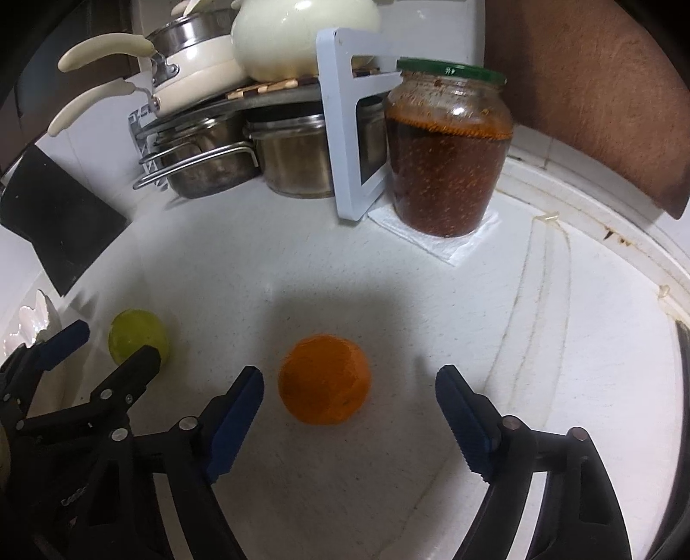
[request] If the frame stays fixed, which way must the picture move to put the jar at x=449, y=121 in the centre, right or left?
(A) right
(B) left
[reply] (B)
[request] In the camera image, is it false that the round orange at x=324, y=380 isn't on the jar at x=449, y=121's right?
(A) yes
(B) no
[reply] (B)
